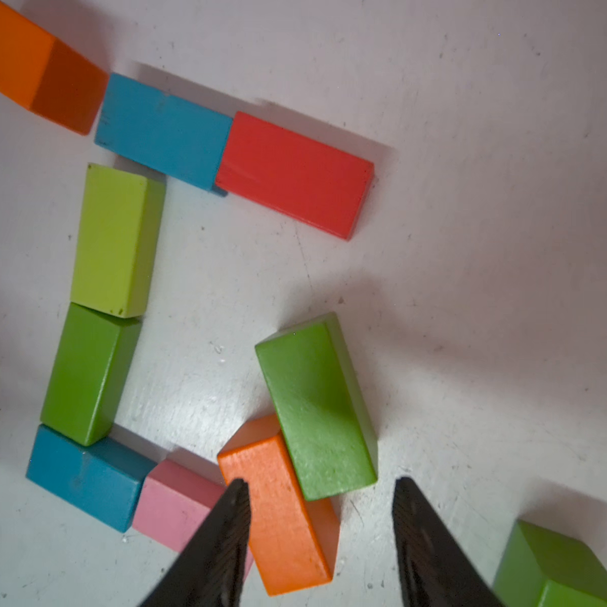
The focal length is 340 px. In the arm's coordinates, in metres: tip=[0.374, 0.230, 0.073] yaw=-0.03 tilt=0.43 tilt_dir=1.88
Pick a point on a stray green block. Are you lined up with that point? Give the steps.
Stray green block: pixel (313, 404)
Spot straight below the gripper: (340, 442)
Error right in the image ≈ -0.010 m
Error up in the image ≈ 0.013 m
Image right, in the arm's axes = (cos(yaw), sin(yaw)) = (cos(-0.03), sin(-0.03)) = (1.000, -0.030)
Image up, in the arm's axes = (-sin(yaw), cos(yaw)) = (0.030, 1.000)
Move = error right * image right + error up * image up = -0.010 * (1.000, -0.030) + 0.013 * (0.030, 1.000) = (-0.010, 0.013) m
Goal = tip + move = (0.374, 0.230) + (-0.010, 0.013) = (0.364, 0.243) m
Length of the move = sqrt((-0.010)^2 + 0.013^2) = 0.016 m
Lined up (within 0.02 m)? 0.016 < 0.02, so yes
